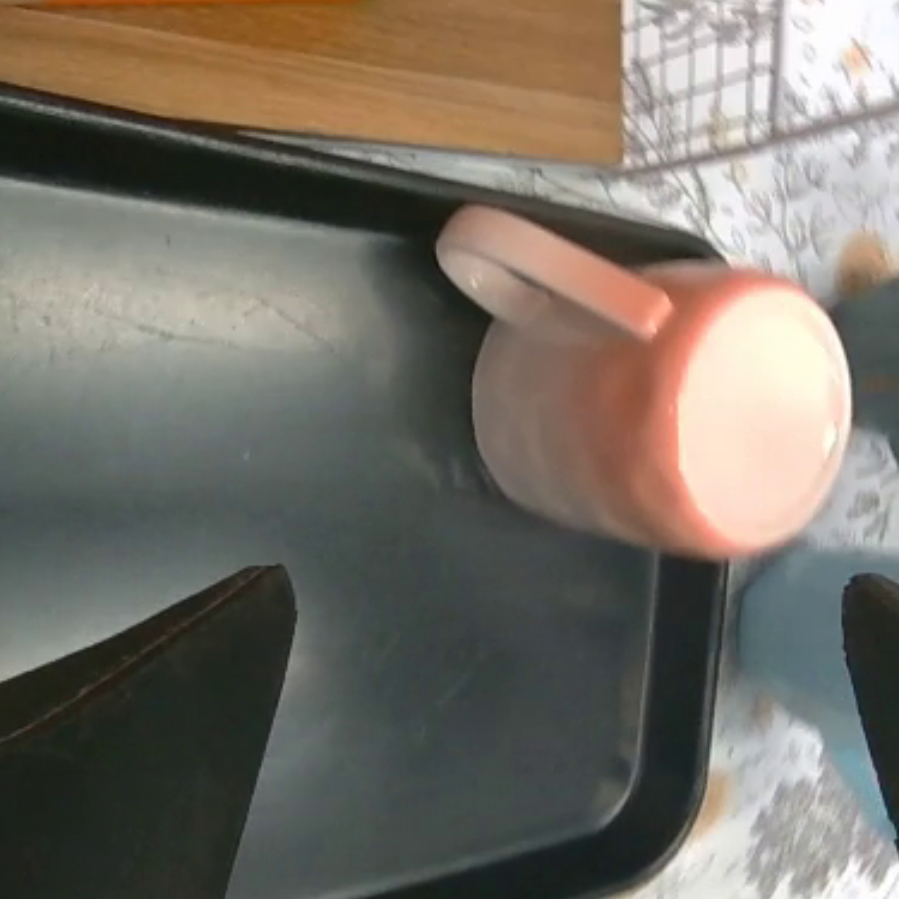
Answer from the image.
Seen from the camera, the handle at (504, 260) lies at a depth of 10 in.
To grasp the pink ceramic mug, the gripper must open about 3 in.
In real life, the pink ceramic mug is about 5 in long.
The distance from the camera to the tray at (142, 356) is 10 in.
